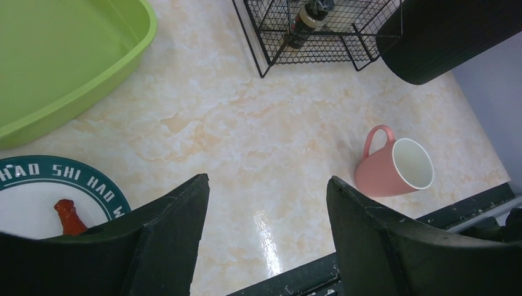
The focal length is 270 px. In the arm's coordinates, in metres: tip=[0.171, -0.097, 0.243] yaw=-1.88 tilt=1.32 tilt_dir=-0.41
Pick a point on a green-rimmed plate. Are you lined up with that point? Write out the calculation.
Green-rimmed plate: at (42, 179)
Going straight down, the gripper lands at: (200, 232)
Offset right in the image ≈ -0.183 m
Offset up in the image ≈ 0.047 m
Image right, in the arm's axes = (cos(yaw), sin(yaw)) = (cos(-1.88), sin(-1.88)) = (-0.304, -0.953)
Image up, in the arm's axes = (-sin(yaw), cos(yaw)) = (0.953, -0.304)
Move = offset right × image right + offset up × image up = -0.183 × (-0.304, -0.953) + 0.047 × (0.953, -0.304) = (0.100, 0.160) m
Target = tip + move = (0.171, -0.097) + (0.100, 0.160) = (0.271, 0.063) m
Distance to move = √(0.100² + 0.160²) = 0.189 m
Lined up (within 0.02 m)? 0.189 ≥ 0.02, so no
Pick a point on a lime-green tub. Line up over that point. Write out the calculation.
Lime-green tub: at (75, 42)
Going straight down, the gripper lands at: (200, 232)
Offset right in the image ≈ -0.203 m
Offset up in the image ≈ 0.245 m
Image right, in the arm's axes = (cos(yaw), sin(yaw)) = (cos(-1.88), sin(-1.88)) = (-0.304, -0.953)
Image up, in the arm's axes = (-sin(yaw), cos(yaw)) = (0.953, -0.304)
Move = offset right × image right + offset up × image up = -0.203 × (-0.304, -0.953) + 0.245 × (0.953, -0.304) = (0.295, 0.119) m
Target = tip + move = (0.171, -0.097) + (0.295, 0.119) = (0.466, 0.022) m
Distance to move = √(0.295² + 0.119²) = 0.318 m
Lined up before moving (within 0.02 m)? 0.318 ≥ 0.02, so no
